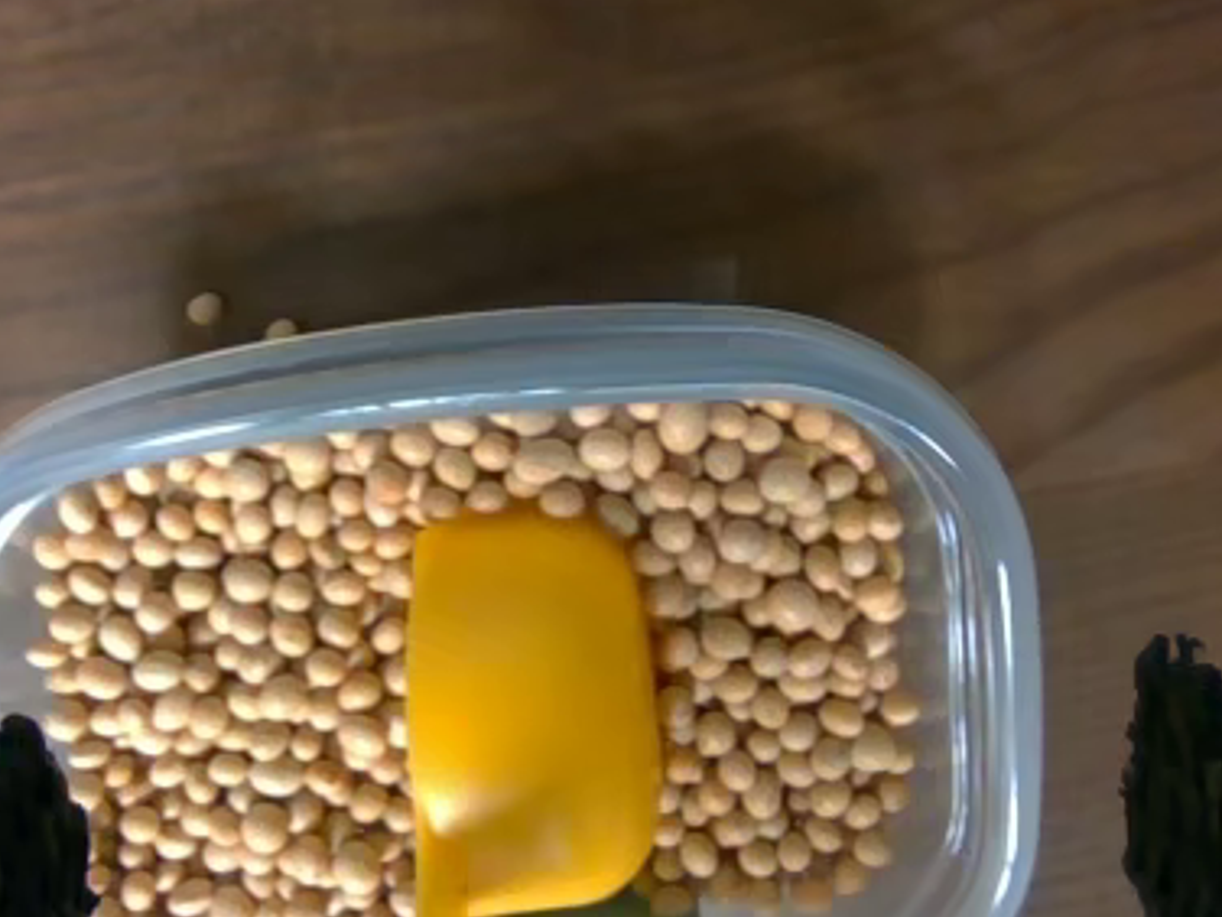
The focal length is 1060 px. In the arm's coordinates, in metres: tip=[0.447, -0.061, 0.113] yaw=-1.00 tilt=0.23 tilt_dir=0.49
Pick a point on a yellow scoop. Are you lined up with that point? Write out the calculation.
Yellow scoop: at (531, 713)
Spot straight below the gripper: (556, 556)
Gap right in the picture ~ -0.003 m
Gap up in the picture ~ -0.022 m
Picture right, in the arm's axes = (cos(yaw), sin(yaw)) = (cos(-1.00), sin(-1.00)) = (0.540, -0.841)
Picture up, in the arm's axes = (-sin(yaw), cos(yaw)) = (0.841, 0.540)
Move = gap right * picture right + gap up * picture up = -0.003 * (0.540, -0.841) + (-0.022) * (0.841, 0.540) = (-0.020, -0.009) m
New position = tip + move = (0.447, -0.061) + (-0.020, -0.009) = (0.427, -0.070) m
Distance to move = sqrt((-0.020)**2 + (-0.009)**2) = 0.022 m
Lined up (within 0.02 m)? 0.022 >= 0.02, so no
